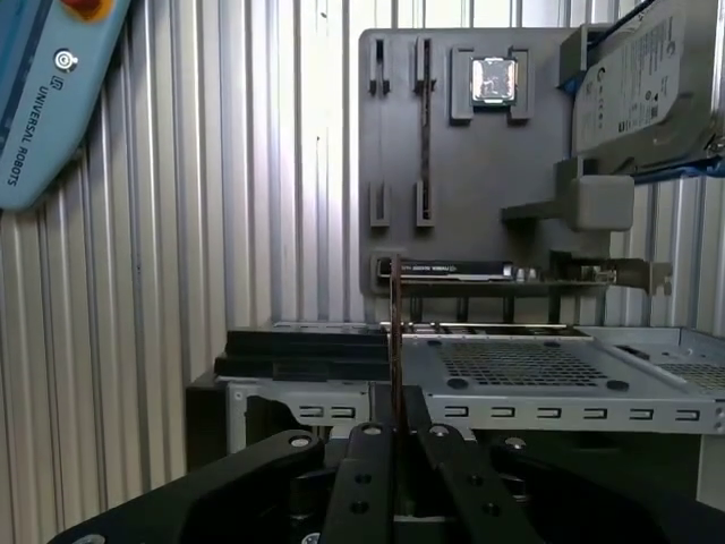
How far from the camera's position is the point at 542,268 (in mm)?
369

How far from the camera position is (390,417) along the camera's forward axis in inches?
5.23

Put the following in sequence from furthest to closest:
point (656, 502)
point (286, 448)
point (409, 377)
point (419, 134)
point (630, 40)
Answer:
point (419, 134)
point (630, 40)
point (409, 377)
point (286, 448)
point (656, 502)

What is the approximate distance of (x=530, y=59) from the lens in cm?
34.4

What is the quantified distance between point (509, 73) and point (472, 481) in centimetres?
33.5

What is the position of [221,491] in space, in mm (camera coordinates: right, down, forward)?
(-28, 42, 87)

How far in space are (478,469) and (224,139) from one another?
34.4 centimetres

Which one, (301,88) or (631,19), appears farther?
(301,88)

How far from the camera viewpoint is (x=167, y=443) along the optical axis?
1.282 ft

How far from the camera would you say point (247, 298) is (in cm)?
37.8

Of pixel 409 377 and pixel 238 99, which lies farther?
pixel 238 99

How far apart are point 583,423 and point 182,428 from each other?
0.323 metres

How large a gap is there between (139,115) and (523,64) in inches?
12.21

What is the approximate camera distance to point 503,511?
0.248 ft

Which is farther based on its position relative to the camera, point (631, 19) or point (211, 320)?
point (211, 320)

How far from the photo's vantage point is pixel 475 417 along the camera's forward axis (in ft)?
0.693

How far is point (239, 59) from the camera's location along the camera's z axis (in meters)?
0.360

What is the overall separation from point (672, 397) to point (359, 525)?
20.7 centimetres

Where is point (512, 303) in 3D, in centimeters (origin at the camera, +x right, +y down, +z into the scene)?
(12.6, 2.2, 37.7)

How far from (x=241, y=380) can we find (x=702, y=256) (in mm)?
385

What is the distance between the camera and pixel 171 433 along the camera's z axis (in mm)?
390

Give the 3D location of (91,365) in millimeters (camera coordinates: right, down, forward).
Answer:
(-236, 76, 384)

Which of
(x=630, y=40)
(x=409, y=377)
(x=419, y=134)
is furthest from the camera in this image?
(x=419, y=134)
